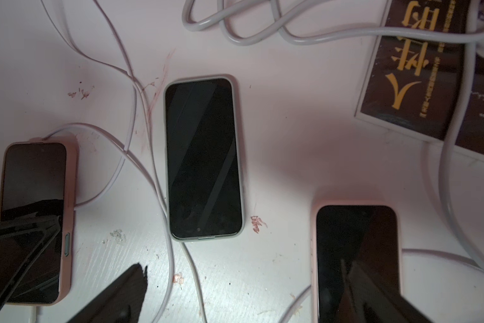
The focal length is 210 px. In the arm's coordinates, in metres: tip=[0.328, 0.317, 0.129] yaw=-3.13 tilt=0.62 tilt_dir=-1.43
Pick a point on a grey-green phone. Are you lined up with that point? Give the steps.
Grey-green phone: pixel (203, 158)
Where the gripper would land if it went straight down: (255, 229)
Offset right in the image ~ -0.050 m
Offset up in the image ~ 0.064 m
Image right, in the arm's axes = (cos(yaw), sin(yaw)) = (cos(-3.13), sin(-3.13)) = (-1.000, -0.012)
Image up, in the arm's axes = (-sin(yaw), cos(yaw)) = (0.012, -1.000)
Move = offset right * image right + offset up * image up = -0.050 * (-1.000, -0.012) + 0.064 * (0.012, -1.000) = (0.051, -0.063) m
Goal = tip + move = (0.328, 0.317) + (0.051, -0.063) = (0.379, 0.254) m
Length of the move = sqrt(0.051**2 + (-0.063)**2) = 0.081 m
Lined up (within 0.02 m)? 0.081 >= 0.02, so no
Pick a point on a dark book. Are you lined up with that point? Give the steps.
Dark book: pixel (457, 66)
Where the gripper would land if it went straight down: (255, 229)
Offset right in the image ~ 0.193 m
Offset up in the image ~ 0.143 m
Image right, in the arm's axes = (cos(yaw), sin(yaw)) = (cos(-3.13), sin(-3.13)) = (-1.000, -0.012)
Image up, in the arm's axes = (-sin(yaw), cos(yaw)) = (0.012, -1.000)
Move = offset right * image right + offset up * image up = 0.193 * (-1.000, -0.012) + 0.143 * (0.012, -1.000) = (-0.191, -0.145) m
Goal = tip + move = (0.328, 0.317) + (-0.191, -0.145) = (0.137, 0.172) m
Length of the move = sqrt((-0.191)**2 + (-0.145)**2) = 0.240 m
Lined up (within 0.02 m)? 0.240 >= 0.02, so no
